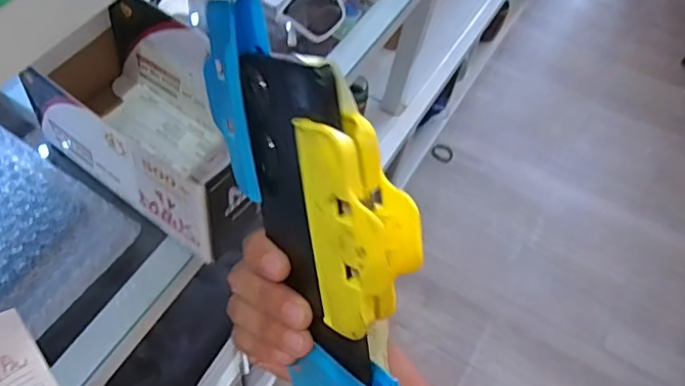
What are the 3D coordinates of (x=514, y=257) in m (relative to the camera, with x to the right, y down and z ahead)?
(0.308, 0.117, 1.069)

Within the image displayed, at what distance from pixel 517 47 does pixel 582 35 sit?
0.171m

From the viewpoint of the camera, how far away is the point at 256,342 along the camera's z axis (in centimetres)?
30.8

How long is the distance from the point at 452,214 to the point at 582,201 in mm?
254

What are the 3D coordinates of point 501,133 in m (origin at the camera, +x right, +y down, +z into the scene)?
(0.324, -0.122, 1.216)

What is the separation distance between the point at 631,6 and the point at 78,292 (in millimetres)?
1512

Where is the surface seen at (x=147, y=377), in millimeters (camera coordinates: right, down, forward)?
(-171, 161, 480)

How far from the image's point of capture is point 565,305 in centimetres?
101.3

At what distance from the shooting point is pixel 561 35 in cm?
139.7

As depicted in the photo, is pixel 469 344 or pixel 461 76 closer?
pixel 469 344

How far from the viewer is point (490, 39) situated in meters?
1.252

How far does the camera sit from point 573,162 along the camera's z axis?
3.894ft

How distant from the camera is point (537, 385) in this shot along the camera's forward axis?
93.7cm

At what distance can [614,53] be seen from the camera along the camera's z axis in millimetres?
1389

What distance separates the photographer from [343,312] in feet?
0.835

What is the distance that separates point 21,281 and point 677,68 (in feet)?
4.684

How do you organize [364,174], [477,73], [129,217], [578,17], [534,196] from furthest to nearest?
[578,17] > [477,73] > [534,196] > [129,217] > [364,174]

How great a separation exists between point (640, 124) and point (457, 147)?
398 mm

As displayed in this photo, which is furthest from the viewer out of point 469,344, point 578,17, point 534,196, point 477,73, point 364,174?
point 578,17

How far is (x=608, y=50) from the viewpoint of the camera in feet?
4.564

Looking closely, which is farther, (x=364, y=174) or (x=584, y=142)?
(x=584, y=142)

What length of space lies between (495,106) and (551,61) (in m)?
0.217

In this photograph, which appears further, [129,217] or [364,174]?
[129,217]
